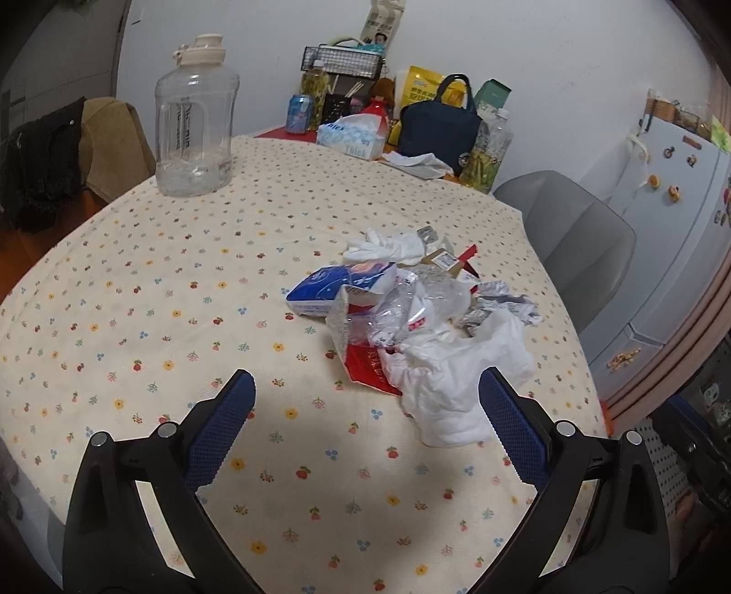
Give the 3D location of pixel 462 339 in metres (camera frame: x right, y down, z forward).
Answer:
(0.086, 0.041, 0.237)

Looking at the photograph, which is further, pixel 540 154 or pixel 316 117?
pixel 540 154

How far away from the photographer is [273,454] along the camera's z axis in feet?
0.434

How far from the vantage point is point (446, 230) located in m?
0.396

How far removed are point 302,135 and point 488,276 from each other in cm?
60.4

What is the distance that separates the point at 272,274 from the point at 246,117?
104.6cm

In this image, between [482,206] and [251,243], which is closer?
[251,243]

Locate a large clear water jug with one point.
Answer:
[197,119]

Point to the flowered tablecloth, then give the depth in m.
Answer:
[183, 283], 0.204 m

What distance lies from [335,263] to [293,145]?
42.7cm

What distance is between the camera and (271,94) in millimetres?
849

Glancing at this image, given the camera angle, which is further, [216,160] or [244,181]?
[244,181]

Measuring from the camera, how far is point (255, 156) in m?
0.470

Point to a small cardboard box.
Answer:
(443, 261)

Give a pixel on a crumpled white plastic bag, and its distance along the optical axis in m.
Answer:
[457, 379], 0.149 m

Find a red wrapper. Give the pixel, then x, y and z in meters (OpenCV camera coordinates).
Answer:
(370, 368), at (0.004, 0.050, 0.180)

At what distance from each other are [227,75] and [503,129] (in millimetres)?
588

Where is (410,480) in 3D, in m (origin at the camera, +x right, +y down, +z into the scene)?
(0.027, 0.112, 0.139)

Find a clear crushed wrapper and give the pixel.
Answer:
(411, 306)

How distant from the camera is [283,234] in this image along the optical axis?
289 millimetres

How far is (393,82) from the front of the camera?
789 mm

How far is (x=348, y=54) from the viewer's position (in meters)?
0.655

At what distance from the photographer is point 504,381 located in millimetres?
95
